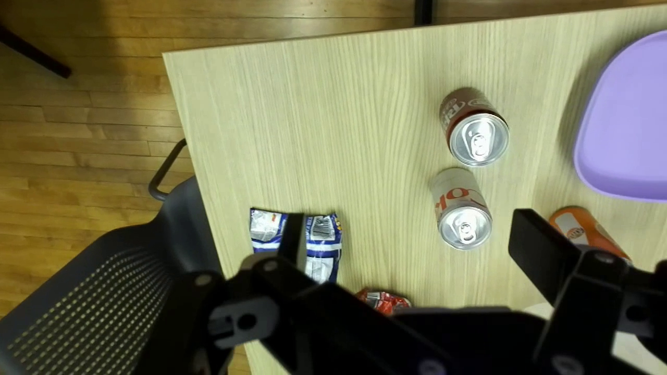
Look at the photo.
[request] narrower than 5 inches, the silver Coke can seen at 461,209?
[reply] yes
[request] please estimate depth for the orange can seen at 573,220
Answer in inches.
[reply] 18.0
[request] Looking at this photo, what's the depth of the silver Coke can seen at 461,209, in inches?
[reply] 15.5
